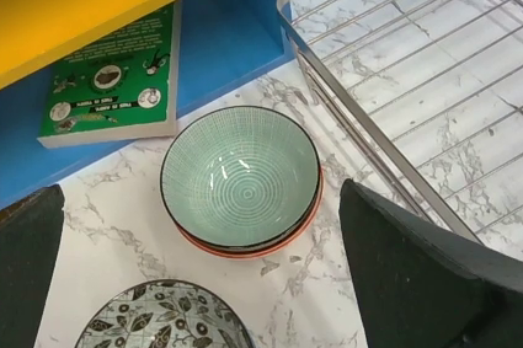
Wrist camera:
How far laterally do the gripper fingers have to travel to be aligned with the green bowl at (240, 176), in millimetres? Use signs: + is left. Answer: -30
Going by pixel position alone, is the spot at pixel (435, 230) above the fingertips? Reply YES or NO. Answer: NO.
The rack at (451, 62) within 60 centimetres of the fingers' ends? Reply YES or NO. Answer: YES.
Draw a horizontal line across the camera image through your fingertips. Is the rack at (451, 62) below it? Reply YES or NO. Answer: NO.
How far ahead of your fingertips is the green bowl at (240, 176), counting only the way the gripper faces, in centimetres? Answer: 13.9
